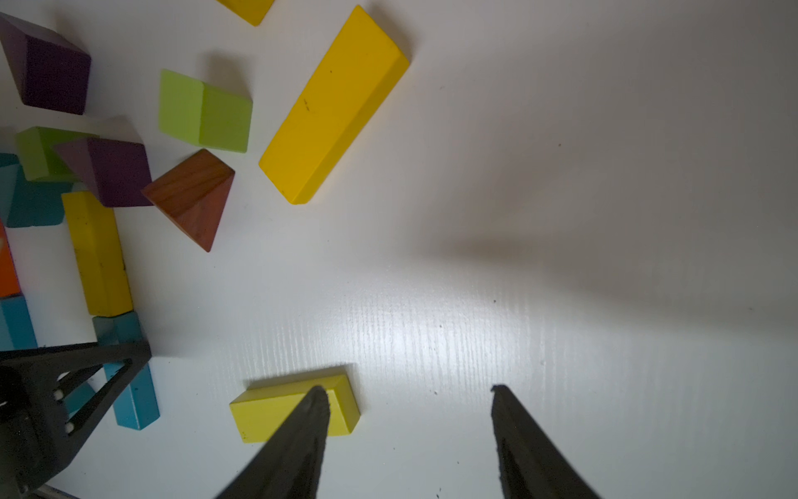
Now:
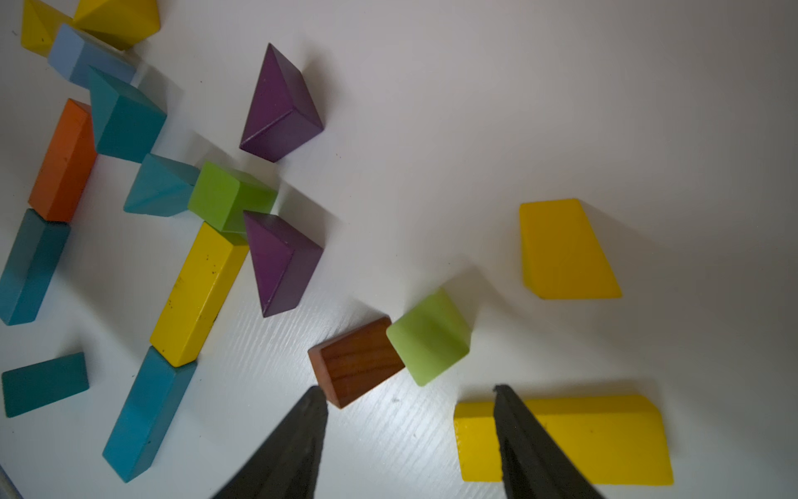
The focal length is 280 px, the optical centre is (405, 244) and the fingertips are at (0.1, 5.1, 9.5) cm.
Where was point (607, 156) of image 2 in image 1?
out of view
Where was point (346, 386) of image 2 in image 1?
[173, 203]
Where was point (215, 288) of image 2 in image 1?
[96, 234]
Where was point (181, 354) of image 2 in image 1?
[109, 305]
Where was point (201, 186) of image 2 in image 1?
[22, 156]
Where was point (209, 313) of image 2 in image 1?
[109, 259]
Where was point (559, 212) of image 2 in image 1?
out of view
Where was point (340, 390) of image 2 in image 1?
[169, 207]
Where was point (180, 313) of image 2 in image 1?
[90, 275]
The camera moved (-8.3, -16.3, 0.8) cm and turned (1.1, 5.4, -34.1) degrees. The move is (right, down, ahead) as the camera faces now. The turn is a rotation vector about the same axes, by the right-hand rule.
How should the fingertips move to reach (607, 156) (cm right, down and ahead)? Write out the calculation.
Match in image 1: out of view, so can't triangulate
Estimated depth ≈ 14.0 cm
Right of the camera ≈ 10.1 cm
Down from the camera ≈ -4.1 cm
From the fingertips = (right, down, depth) - fingertips = (10.1, -4.1, 14.0) - (0.1, 5.1, 9.5) = (10.0, -9.2, 4.5) cm
Between the fingers? no
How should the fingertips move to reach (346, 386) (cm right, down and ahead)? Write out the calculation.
Match in image 1: (173, 203)
Lens distortion: small
Corrected for the turn = (173, 203) rotated by (-1.1, -5.4, 34.1) degrees = (196, 66)
Parallax in y = 66 - 386 = -320 px
Pixels from centre = 66 - 244 = -178 px
Depth = (focal length · move down - pixels from centre · move ahead) / parallax = (280 · (-16.3) - (-178) · 0.8) / (-320) = (-4564 - (-142.4)) / (-320) = -4421.6 / (-320) = 13.8 cm
Right of the camera ≈ -2.9 cm
Down from the camera ≈ 6.5 cm
From the fingertips = (right, down, depth) - fingertips = (-2.9, 6.5, 13.8) - (0.1, 5.1, 9.5) = (-3.0, 1.4, 4.3) cm
Between the fingers? no
